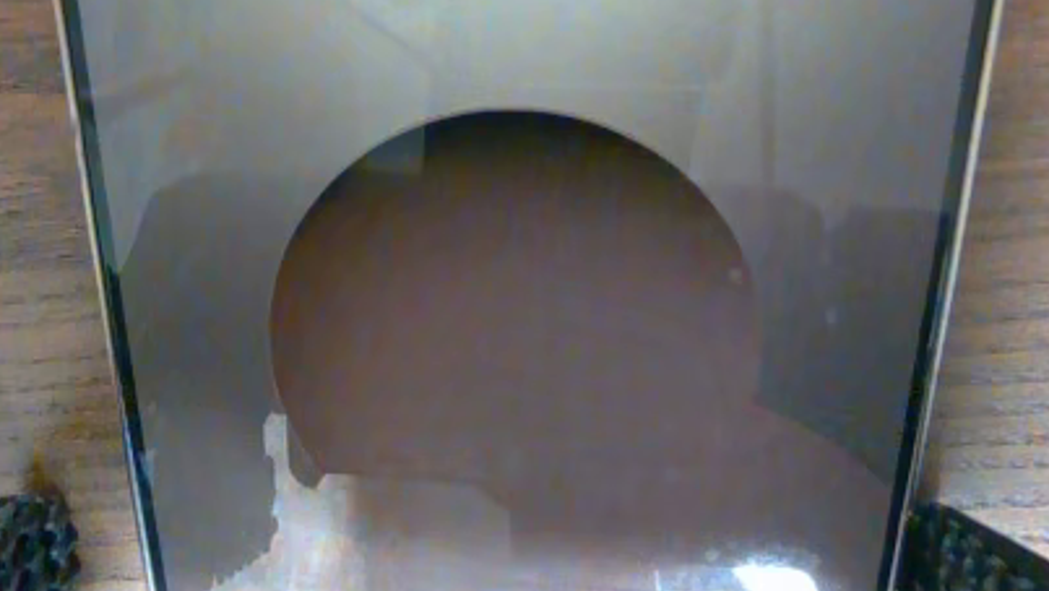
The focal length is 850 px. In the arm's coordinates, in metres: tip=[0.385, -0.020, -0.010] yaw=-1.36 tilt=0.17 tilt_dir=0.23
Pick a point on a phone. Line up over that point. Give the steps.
Phone: pixel (529, 42)
Spot straight below the gripper: (489, 551)
Gap right in the picture ≈ 0.003 m
Gap up in the picture ≈ 0.056 m
Picture right, in the arm's axes = (cos(yaw), sin(yaw)) = (cos(-1.36), sin(-1.36)) = (0.209, -0.978)
Picture up, in the arm's axes = (-sin(yaw), cos(yaw)) = (0.978, 0.209)
Move = gap right × picture right + gap up × picture up = 0.003 × (0.209, -0.978) + 0.056 × (0.978, 0.209) = (0.055, 0.009) m
Target = tip + move = (0.385, -0.020) + (0.055, 0.009) = (0.440, -0.011) m
Distance to move = √(0.055² + 0.009²) = 0.056 m
Already lined up (within 0.02 m)? 0.056 ≥ 0.02, so no
